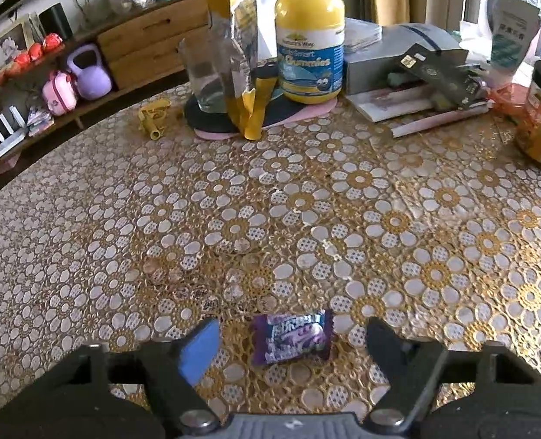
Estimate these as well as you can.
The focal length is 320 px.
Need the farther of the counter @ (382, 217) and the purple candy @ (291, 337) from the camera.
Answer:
the counter
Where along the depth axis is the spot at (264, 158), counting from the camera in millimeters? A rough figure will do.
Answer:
263 mm
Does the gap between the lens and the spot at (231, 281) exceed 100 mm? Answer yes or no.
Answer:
yes
